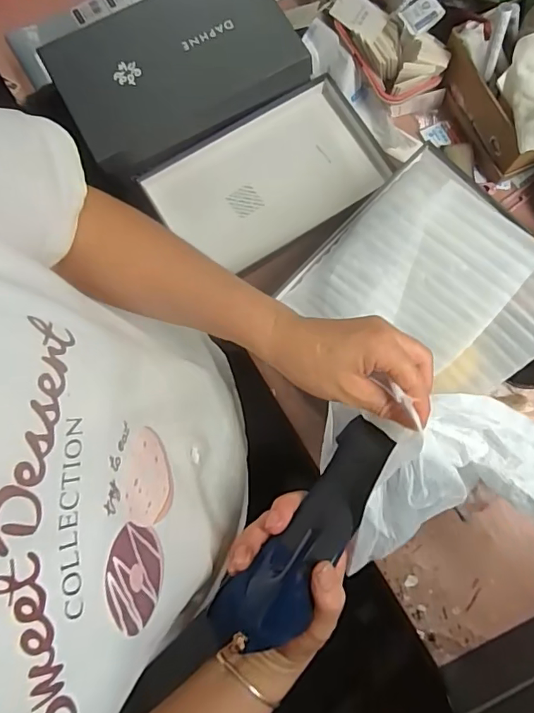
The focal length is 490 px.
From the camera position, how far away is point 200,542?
15.50 inches

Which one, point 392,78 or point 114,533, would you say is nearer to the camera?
point 114,533

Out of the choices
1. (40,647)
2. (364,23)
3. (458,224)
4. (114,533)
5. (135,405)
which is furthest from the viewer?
(364,23)

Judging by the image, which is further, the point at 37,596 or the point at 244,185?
the point at 244,185

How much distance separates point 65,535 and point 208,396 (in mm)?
189

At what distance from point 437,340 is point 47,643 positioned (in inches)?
16.50

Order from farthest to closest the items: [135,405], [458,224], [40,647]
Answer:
[458,224] > [135,405] > [40,647]

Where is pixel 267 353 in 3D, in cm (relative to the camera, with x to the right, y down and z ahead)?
(0.4, -0.6, 36.8)

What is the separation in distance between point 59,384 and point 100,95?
48.0 centimetres

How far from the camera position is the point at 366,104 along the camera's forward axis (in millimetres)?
666

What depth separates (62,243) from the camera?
362mm

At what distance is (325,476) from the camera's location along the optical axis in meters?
0.402

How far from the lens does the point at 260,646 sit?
36.6cm

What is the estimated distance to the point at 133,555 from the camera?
30.7 cm

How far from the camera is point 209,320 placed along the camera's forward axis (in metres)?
0.378

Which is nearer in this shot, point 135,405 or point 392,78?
point 135,405

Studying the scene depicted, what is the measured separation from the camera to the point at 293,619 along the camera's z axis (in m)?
0.362

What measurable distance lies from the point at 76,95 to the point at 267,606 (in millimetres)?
587

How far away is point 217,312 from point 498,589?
50.9 centimetres

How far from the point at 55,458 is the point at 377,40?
2.071 feet

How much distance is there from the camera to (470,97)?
576 mm

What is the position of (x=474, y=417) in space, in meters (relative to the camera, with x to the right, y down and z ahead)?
(0.171, 0.046, 0.386)

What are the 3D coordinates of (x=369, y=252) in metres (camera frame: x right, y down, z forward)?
(0.122, -0.123, 0.541)
